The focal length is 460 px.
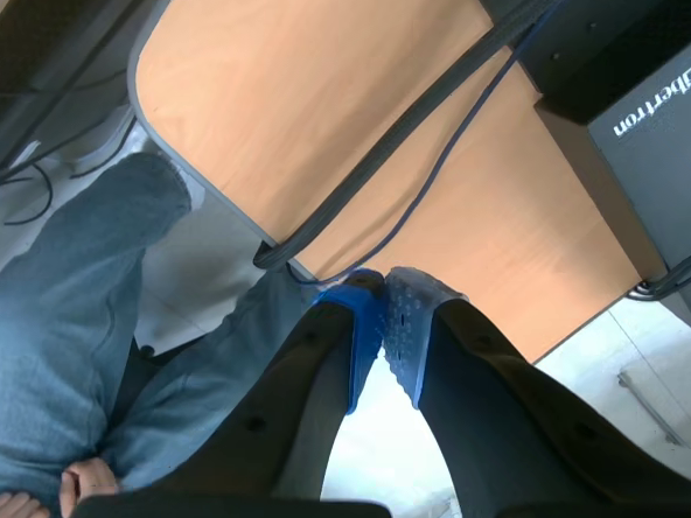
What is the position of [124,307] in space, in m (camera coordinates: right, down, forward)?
(-0.411, 0.090, 0.845)

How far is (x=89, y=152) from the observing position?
3.519ft

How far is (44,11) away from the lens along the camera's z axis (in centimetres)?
43.6

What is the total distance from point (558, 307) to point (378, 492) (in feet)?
4.988

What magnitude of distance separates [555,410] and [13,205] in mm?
1173

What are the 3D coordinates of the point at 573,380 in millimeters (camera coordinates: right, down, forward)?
(801, 429, 1598)

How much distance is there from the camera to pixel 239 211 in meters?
0.380

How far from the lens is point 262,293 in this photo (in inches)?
39.75

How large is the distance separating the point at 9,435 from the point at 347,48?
2.428ft

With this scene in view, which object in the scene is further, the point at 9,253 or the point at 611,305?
the point at 9,253

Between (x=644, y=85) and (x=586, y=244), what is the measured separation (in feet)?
0.552

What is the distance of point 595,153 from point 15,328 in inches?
29.68

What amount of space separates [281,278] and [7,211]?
59.2cm

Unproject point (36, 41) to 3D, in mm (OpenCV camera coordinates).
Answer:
(-305, -215, 452)

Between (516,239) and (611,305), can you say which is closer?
(516,239)

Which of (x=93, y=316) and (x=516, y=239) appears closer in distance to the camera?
(x=516, y=239)

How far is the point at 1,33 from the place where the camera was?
429 millimetres

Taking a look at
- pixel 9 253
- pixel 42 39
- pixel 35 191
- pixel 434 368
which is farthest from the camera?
pixel 9 253

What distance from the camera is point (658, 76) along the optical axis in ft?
0.944

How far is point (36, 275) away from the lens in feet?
2.284

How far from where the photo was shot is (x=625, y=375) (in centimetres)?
160.2

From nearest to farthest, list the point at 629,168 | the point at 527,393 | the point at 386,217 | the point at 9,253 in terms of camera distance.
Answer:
the point at 527,393
the point at 629,168
the point at 386,217
the point at 9,253

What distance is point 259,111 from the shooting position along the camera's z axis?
1.133 ft
